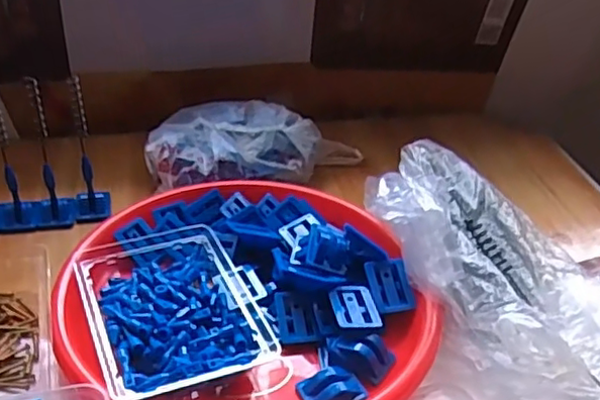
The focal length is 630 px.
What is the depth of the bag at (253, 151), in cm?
66.9
